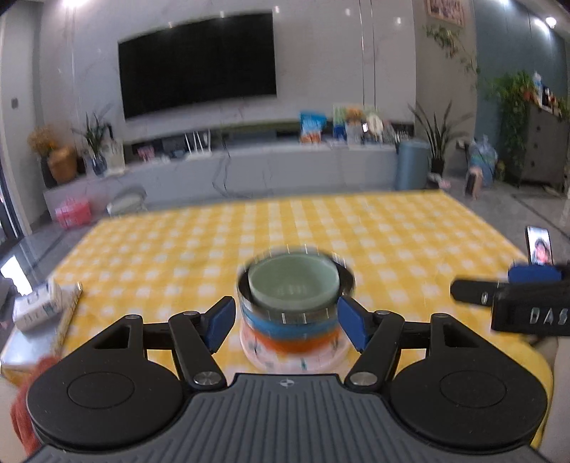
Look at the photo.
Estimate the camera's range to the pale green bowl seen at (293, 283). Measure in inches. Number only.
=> 11.4
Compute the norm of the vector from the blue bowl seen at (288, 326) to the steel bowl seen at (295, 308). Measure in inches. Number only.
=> 0.7
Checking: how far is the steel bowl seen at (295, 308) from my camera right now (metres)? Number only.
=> 0.235
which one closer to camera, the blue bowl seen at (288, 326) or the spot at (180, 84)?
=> blue bowl seen at (288, 326)
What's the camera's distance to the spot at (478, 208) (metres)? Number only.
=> 1.555
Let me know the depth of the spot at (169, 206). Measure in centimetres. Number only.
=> 179.5
